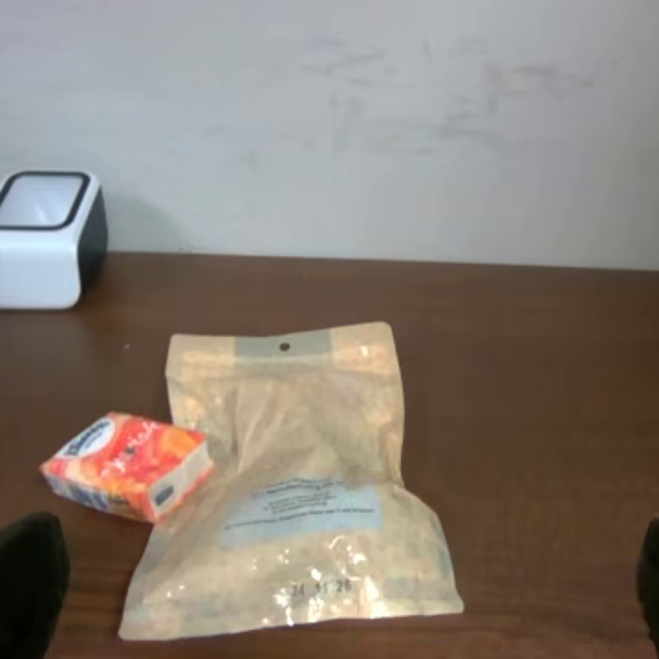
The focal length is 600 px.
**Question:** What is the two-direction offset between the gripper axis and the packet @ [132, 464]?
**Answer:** 4.4 inches to the left and 4.6 inches down

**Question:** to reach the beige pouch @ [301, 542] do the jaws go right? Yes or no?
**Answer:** No

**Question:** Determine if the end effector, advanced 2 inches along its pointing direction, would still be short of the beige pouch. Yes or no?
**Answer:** Yes

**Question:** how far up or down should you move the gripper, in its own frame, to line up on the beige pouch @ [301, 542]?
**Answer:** 4.9 inches down

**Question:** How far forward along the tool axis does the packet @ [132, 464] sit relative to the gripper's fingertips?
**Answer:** 6.8 inches

